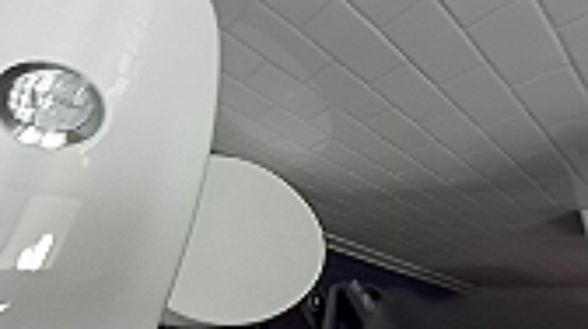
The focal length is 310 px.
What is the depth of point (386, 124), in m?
0.613
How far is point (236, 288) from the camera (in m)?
0.658
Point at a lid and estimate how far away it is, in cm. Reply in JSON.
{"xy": [250, 246], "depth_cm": 72.0}
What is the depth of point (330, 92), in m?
0.551
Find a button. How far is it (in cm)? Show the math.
Position in the image: (50, 103)
Endpoints: (52, 64), (52, 145)
Apparent span = 145 - 64 = 81 px
Real span: about 5.3 cm
Distance = focal length * real span / apparent span = 310 * 5.3 / 81 = 20.3 cm
